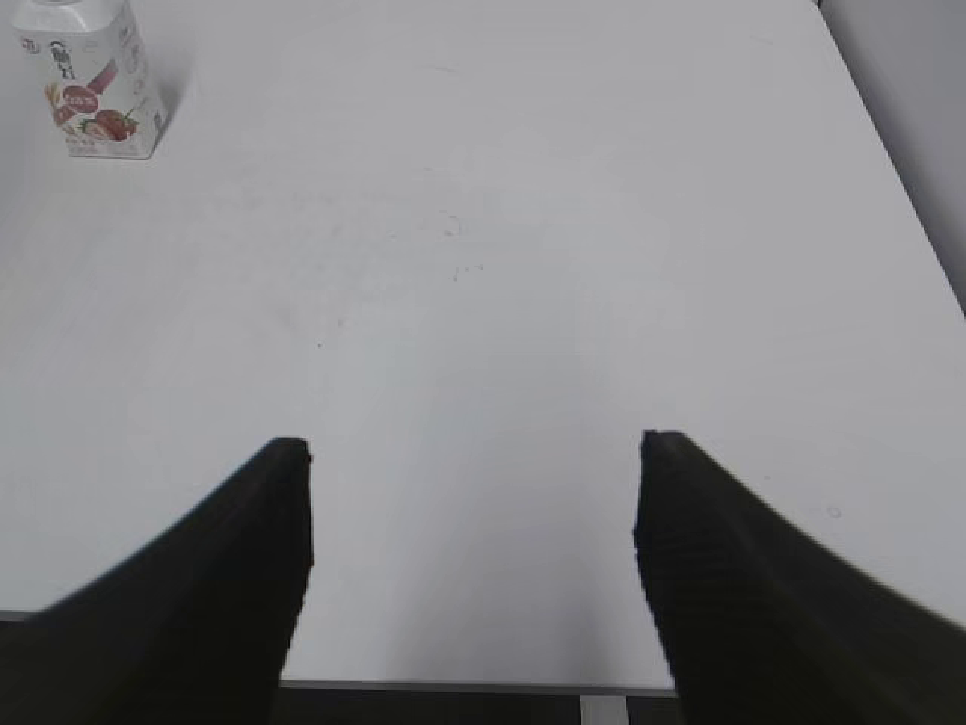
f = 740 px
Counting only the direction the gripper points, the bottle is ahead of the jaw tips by 14.7 inches.
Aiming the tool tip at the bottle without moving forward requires 8.8 inches to the left and 1.8 inches up.
